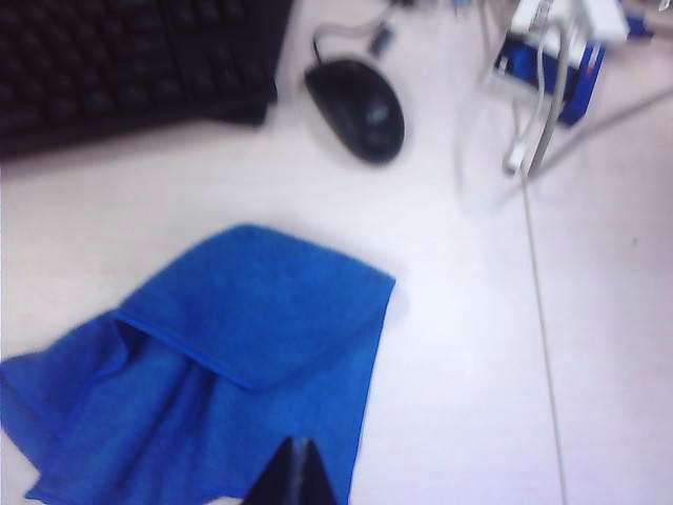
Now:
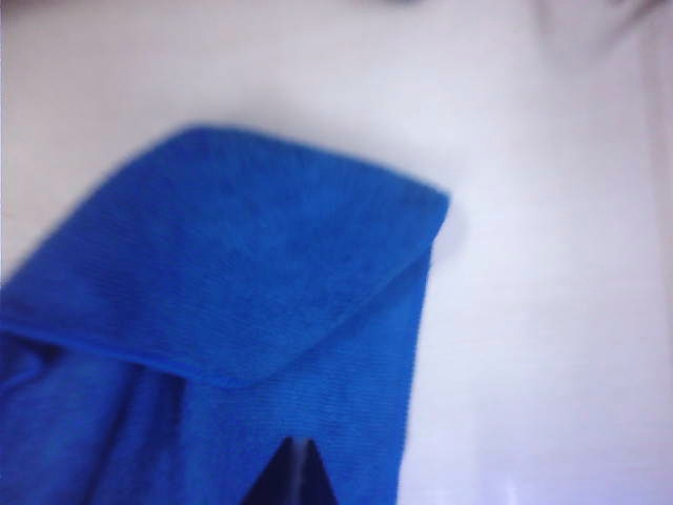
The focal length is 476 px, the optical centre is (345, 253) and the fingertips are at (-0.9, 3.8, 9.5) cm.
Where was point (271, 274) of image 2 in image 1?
[280, 314]
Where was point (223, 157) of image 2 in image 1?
[260, 241]
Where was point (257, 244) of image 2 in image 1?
[273, 294]
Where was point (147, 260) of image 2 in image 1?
[209, 295]
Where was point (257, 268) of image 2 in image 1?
[271, 309]
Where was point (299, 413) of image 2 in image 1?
[287, 418]
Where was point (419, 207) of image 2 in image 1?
[375, 283]
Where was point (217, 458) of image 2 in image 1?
[230, 435]
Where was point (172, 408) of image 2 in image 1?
[202, 404]
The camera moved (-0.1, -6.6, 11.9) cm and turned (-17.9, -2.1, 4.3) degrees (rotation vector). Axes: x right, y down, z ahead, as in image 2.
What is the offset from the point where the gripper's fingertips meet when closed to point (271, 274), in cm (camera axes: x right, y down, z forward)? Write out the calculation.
In image 1: (280, 314)
Lens distortion: small
Without the rotation = (280, 314) rotated by (17.9, 2.1, -4.3) degrees = (297, 168)
Disparity in y = 168 - 274 = -106 px
Pixels from centre = 168 - 253 = -85 px
Depth = (focal length · move down - pixels from centre · move ahead) / disparity = (476 · (-6.6) - (-85) · 11.9) / (-106) = (-3141.6 - (-1011.5)) / (-106) = -2130.1 / (-106) = 20.1 cm
Right of the camera = (x - centre x) · depth / focal length = (271 - 345) · 20.1 / 476 = -3.1 cm
Down from the camera = (y - centre y) · depth / focal length = (274 - 253) · 20.1 / 476 = 0.9 cm
From the fingertips = (right, down, depth) - fingertips = (-3.1, 0.9, 20.1) - (-0.9, 3.8, 9.5) = (-2.2, -2.9, 10.6) cm
If I closed now, would that point be between the fingertips? no
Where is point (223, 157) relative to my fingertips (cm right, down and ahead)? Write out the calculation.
In image 1: (260, 241)
Lens distortion: small
Without the rotation = (260, 241) rotated by (17.9, 2.1, -4.3) degrees = (267, 93)
Disparity in y = 93 - 157 = -64 px
Pixels from centre = 93 - 253 = -160 px
Depth = (focal length · move down - pixels from centre · move ahead) / disparity = (476 · (-6.6) - (-160) · 11.9) / (-64) = (-3141.6 - (-1904)) / (-64) = -1237.6 / (-64) = 19.3 cm
Right of the camera = (x - centre x) · depth / focal length = (223 - 345) · 19.3 / 476 = -4.9 cm
Down from the camera = (y - centre y) · depth / focal length = (157 - 253) · 19.3 / 476 = -3.9 cm
From the fingertips = (right, down, depth) - fingertips = (-4.9, -3.9, 19.3) - (-0.9, 3.8, 9.5) = (-4.0, -7.7, 9.8) cm
If I closed now, would that point be between the fingertips? no
